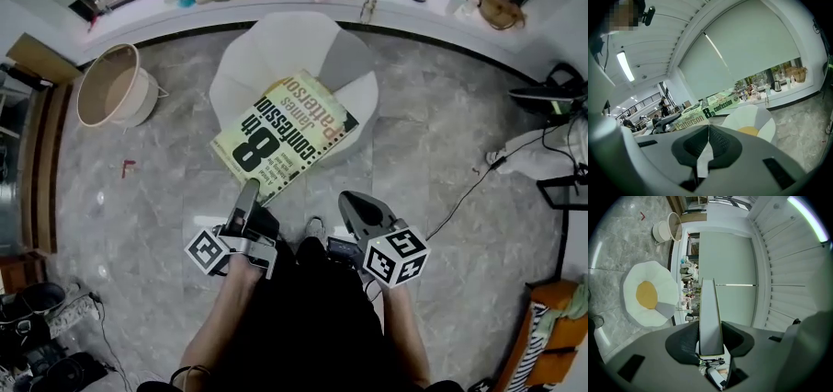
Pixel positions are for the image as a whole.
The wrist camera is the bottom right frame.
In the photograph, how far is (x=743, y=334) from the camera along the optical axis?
5.1 cm

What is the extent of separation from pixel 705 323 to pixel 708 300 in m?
0.045

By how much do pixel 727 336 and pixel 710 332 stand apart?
26 mm

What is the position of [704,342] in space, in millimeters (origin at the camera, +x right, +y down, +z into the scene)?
(-10, 73, 70)

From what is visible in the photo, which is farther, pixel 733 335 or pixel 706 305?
pixel 706 305

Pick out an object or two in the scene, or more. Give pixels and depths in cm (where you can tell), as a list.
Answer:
- seat [637, 314]
- book [710, 310]: 10.5 cm

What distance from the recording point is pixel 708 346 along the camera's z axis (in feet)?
0.218

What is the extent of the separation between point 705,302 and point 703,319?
3.2cm

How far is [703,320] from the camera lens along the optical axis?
9.4 centimetres

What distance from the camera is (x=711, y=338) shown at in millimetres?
74

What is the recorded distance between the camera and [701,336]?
0.252 ft

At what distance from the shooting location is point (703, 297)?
0.118 meters

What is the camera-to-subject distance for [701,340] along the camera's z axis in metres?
0.072

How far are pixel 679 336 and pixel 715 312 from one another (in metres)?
0.069

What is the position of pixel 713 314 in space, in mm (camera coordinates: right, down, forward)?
(6, 38, 101)

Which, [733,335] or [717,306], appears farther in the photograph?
[717,306]
